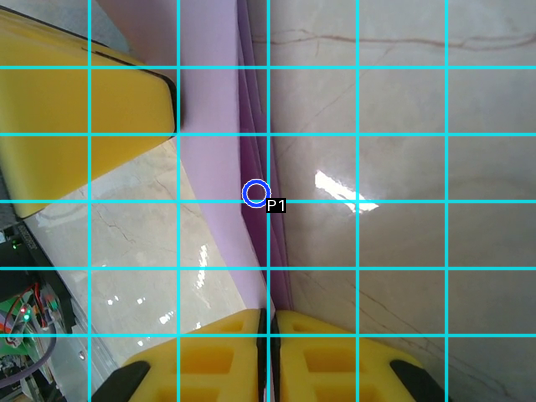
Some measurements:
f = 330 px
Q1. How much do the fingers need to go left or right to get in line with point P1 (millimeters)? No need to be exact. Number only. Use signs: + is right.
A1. -3

